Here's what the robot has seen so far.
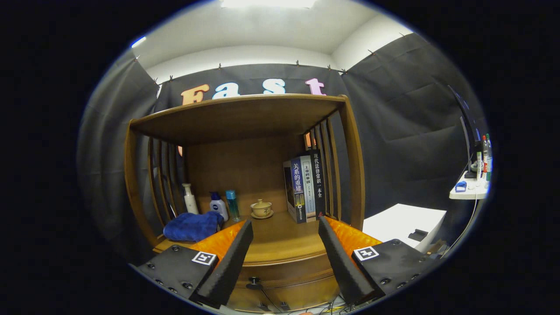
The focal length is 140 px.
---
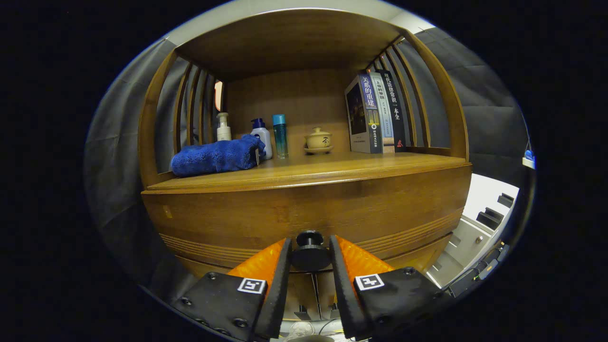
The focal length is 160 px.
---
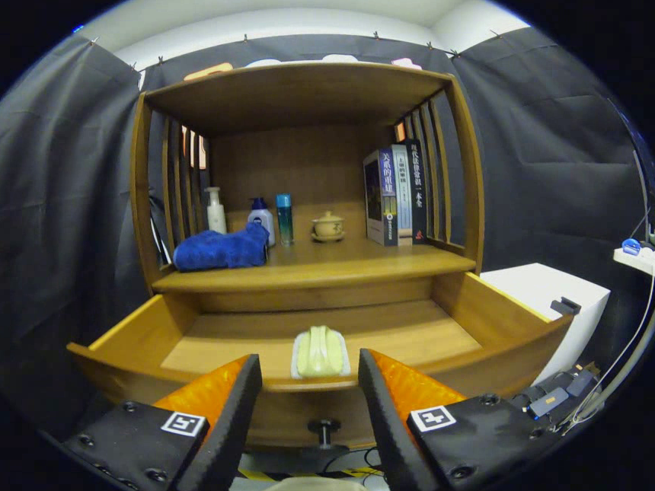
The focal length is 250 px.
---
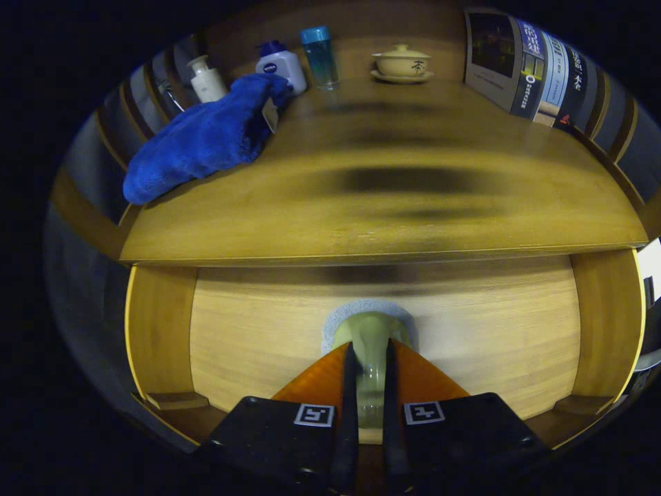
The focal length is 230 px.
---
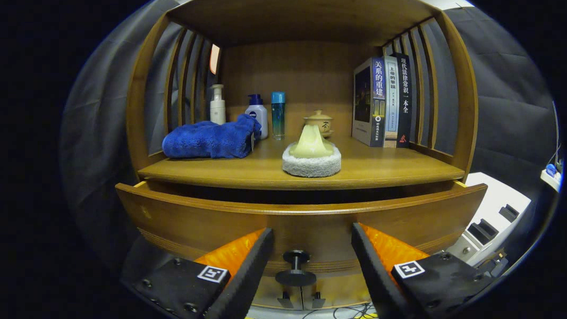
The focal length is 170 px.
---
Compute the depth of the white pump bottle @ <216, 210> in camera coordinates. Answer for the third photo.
62 centimeters
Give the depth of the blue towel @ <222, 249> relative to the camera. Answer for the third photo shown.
42 centimeters
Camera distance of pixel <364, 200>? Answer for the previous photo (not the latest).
13 centimeters
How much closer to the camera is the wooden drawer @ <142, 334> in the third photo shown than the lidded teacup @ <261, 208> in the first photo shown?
25 centimeters
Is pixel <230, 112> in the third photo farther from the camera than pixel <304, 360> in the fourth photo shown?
Yes
